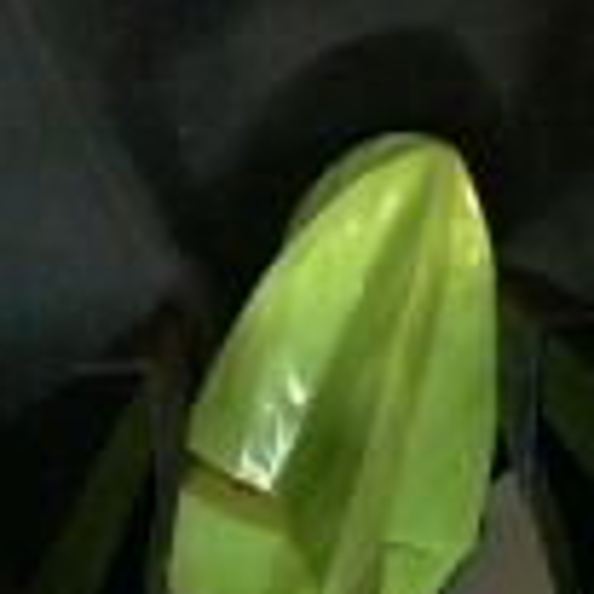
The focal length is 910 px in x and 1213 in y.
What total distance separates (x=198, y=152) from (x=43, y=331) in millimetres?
42

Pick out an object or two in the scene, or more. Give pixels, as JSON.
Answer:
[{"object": "starfruit", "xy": [348, 406]}]

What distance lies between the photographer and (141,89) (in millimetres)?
139

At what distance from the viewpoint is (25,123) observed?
0.14 metres

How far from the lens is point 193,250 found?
156 mm

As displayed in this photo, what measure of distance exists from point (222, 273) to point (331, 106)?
3.2 cm

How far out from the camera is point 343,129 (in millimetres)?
143

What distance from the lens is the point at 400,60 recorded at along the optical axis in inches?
5.38

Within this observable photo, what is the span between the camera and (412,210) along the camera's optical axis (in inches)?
5.09

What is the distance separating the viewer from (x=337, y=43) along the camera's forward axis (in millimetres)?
135

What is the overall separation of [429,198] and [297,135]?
26mm

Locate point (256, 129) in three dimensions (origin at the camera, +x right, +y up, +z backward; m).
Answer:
(-0.006, 0.020, -0.143)

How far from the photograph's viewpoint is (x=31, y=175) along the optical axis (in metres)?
0.15

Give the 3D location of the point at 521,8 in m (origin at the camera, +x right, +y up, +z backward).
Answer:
(0.034, 0.032, -0.132)

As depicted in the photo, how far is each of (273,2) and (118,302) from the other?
5.3 centimetres
